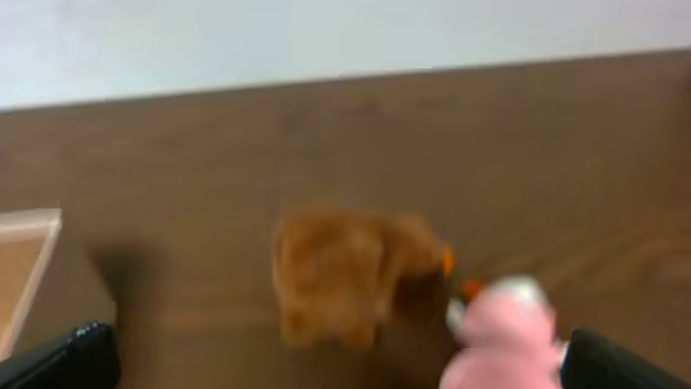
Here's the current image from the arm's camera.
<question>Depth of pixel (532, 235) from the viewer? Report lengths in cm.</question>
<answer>About 39.8 cm.</answer>
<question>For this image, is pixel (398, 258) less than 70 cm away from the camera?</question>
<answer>Yes.</answer>
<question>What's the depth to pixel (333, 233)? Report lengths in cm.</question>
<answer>About 29.5 cm.</answer>
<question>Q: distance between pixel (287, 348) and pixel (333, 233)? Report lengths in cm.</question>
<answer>About 9.5 cm.</answer>
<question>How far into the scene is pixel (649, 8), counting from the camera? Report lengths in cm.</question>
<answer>About 58.0 cm.</answer>
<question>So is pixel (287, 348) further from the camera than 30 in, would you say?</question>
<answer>No.</answer>
